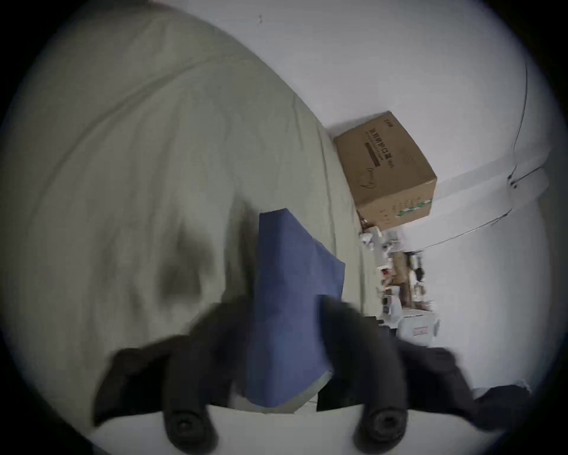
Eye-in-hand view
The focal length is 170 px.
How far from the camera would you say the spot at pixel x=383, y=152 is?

82.4 cm

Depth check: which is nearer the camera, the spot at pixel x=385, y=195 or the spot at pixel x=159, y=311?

The spot at pixel x=159, y=311

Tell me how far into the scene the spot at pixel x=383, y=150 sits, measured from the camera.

82.7 cm

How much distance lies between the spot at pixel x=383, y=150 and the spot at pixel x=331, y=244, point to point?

81.2 cm

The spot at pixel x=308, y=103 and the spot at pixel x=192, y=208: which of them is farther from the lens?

The spot at pixel x=308, y=103

